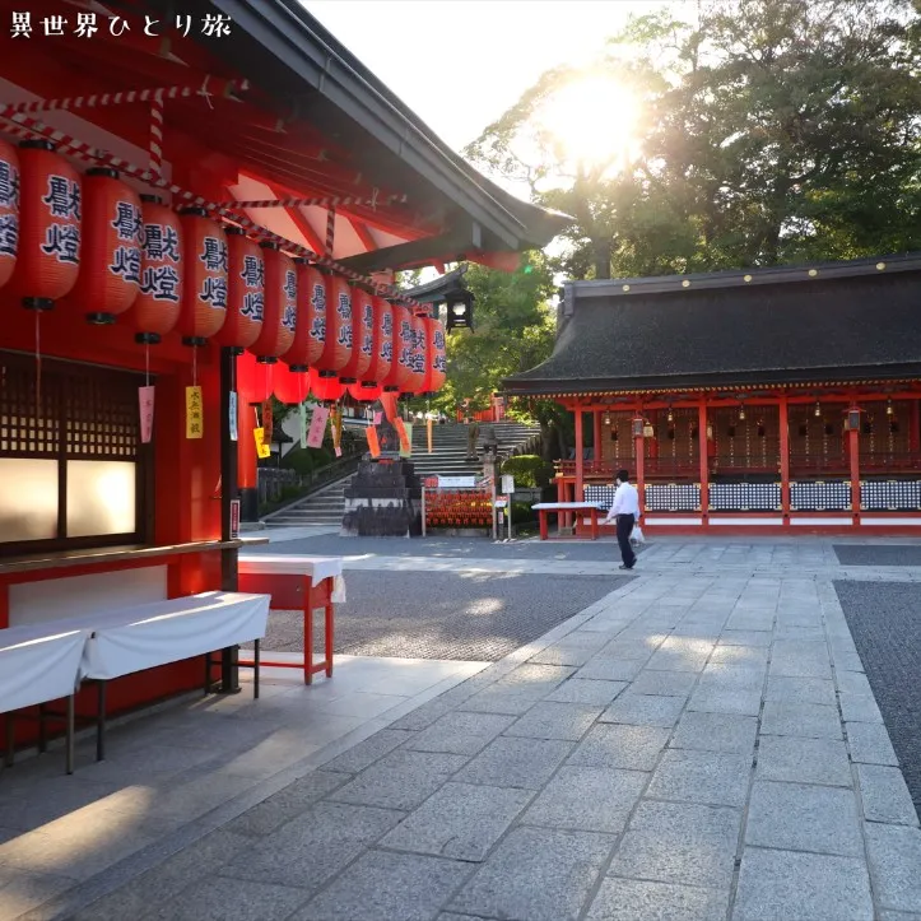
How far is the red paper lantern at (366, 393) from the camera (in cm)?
756.6
